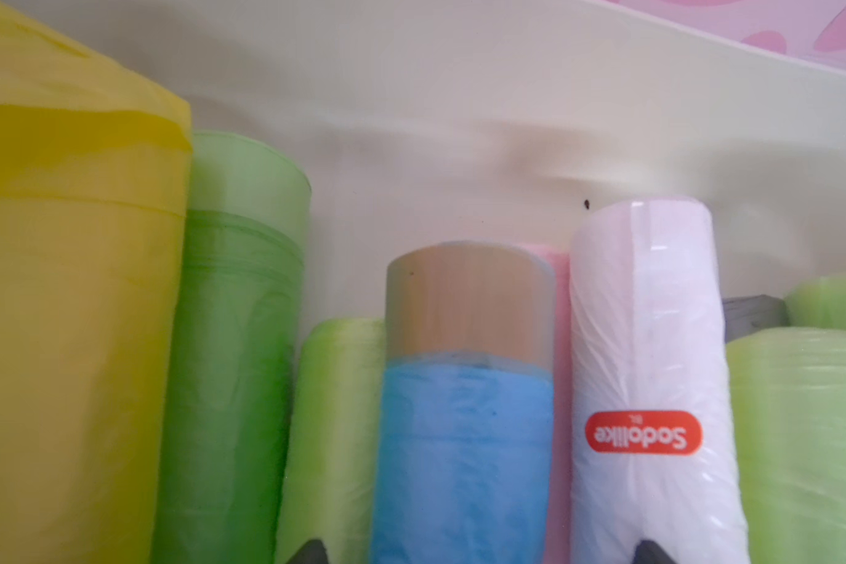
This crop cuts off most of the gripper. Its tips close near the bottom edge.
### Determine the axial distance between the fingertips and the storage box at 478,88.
Approximately 121 mm.

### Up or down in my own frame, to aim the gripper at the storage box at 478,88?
Up.

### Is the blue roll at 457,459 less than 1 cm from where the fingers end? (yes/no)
no

